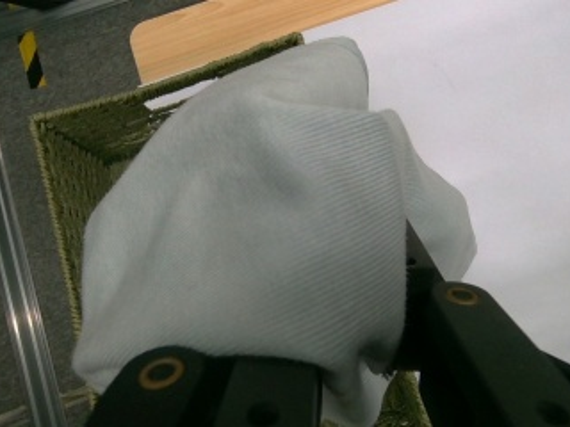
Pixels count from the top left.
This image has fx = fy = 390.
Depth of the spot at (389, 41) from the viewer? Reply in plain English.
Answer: Maybe 462 mm.
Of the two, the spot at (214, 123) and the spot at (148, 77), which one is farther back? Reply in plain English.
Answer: The spot at (148, 77).
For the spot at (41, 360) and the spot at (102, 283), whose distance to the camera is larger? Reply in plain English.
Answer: the spot at (41, 360)
